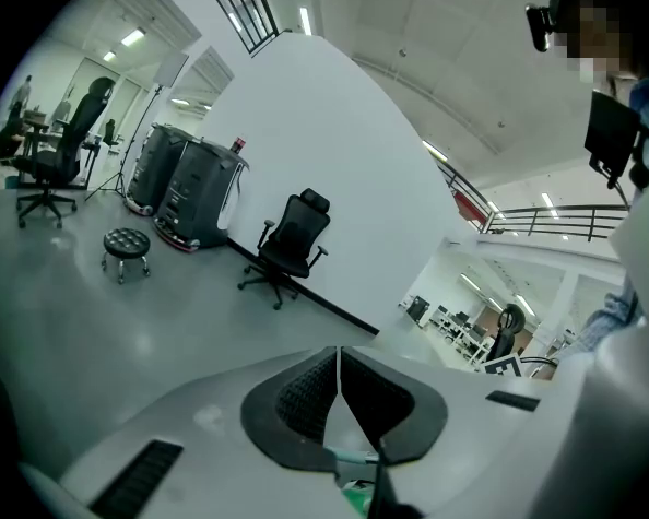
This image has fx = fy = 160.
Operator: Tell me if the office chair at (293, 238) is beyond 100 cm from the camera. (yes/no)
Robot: yes
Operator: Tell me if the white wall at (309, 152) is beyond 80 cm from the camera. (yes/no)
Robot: yes
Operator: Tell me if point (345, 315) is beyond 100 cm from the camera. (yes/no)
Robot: yes
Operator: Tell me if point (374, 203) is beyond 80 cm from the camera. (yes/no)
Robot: yes
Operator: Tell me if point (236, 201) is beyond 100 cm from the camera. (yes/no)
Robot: yes
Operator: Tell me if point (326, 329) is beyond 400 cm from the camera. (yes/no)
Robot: no
